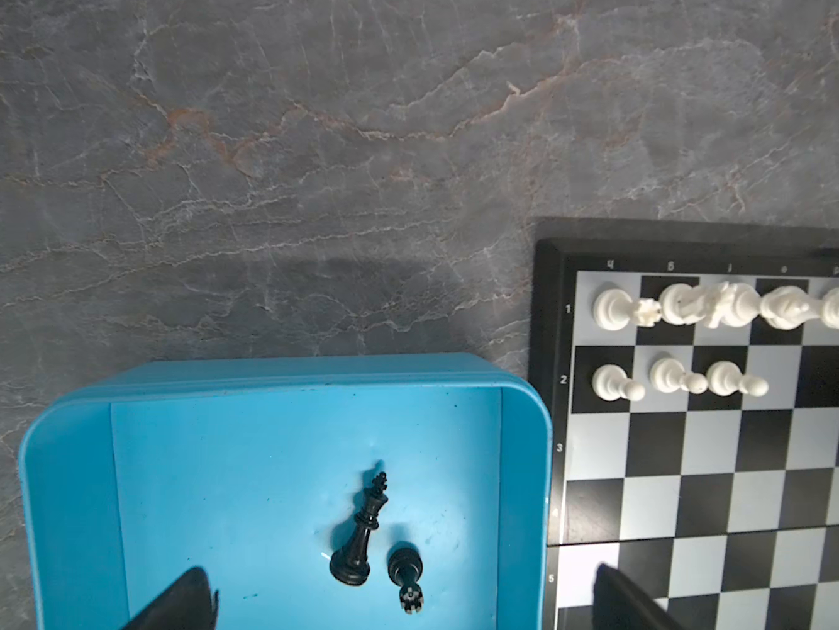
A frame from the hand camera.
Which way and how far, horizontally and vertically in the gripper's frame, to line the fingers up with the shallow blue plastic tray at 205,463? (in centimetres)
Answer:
9.2 cm to the left, 4.7 cm down
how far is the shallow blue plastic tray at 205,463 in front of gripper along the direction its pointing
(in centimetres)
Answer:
9.4 cm
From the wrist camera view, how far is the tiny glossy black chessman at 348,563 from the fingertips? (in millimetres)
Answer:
116 mm
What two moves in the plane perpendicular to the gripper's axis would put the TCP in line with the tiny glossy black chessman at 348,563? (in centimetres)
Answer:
2.5 cm to the left, 8.6 cm down
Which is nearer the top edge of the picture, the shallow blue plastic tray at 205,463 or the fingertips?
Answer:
the shallow blue plastic tray at 205,463
